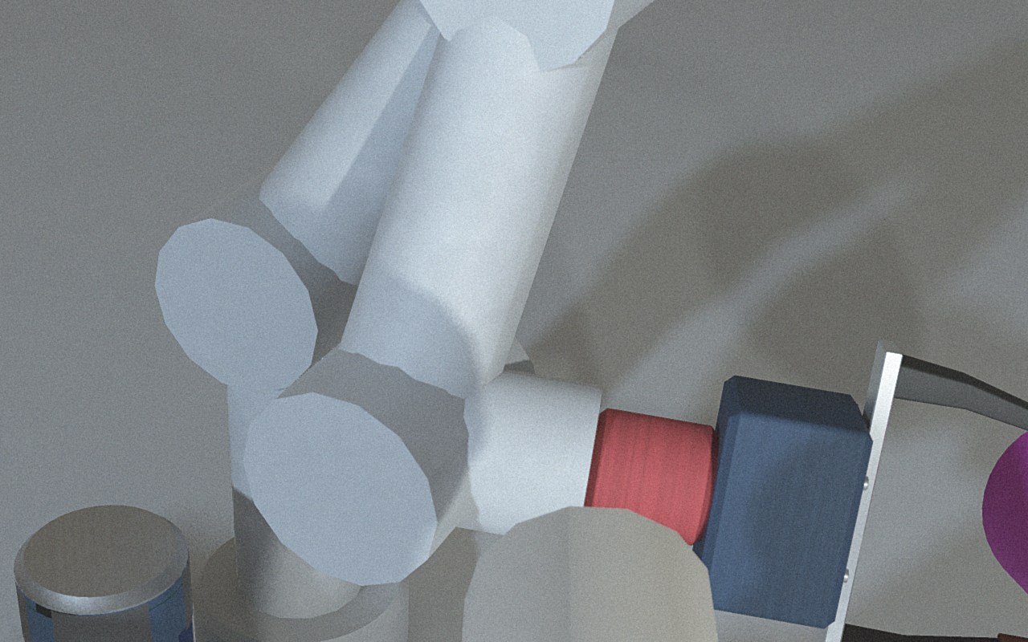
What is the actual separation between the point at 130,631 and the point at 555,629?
31.0 centimetres

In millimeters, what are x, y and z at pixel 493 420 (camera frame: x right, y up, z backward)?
(-7, -34, -566)

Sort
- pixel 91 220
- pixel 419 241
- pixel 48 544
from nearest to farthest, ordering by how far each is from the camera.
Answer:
1. pixel 419 241
2. pixel 48 544
3. pixel 91 220

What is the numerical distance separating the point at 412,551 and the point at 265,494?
0.058 metres

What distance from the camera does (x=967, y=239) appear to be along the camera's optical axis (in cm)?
118.0

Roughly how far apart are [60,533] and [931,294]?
2.145 feet

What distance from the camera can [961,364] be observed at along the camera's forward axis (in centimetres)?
102.7

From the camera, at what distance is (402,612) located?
75.9 cm

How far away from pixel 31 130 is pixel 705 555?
2.854ft

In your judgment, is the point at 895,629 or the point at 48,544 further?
the point at 895,629

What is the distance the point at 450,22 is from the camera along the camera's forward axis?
553 mm

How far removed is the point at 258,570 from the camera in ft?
2.405

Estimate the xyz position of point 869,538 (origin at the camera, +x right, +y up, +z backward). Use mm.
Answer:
(186, -114, -867)

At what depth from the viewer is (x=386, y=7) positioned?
5.132 feet

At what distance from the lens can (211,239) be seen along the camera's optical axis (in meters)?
0.642

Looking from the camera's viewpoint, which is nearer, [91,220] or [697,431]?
[697,431]

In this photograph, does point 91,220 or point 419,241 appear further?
point 91,220

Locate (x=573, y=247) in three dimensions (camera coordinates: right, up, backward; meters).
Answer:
(0.041, 0.051, -1.146)

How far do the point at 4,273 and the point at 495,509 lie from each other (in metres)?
0.616

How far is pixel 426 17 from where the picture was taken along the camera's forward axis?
574mm

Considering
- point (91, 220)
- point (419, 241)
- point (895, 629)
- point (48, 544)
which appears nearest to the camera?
point (419, 241)

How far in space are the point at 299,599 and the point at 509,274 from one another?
241 mm

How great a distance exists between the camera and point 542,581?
0.374 metres
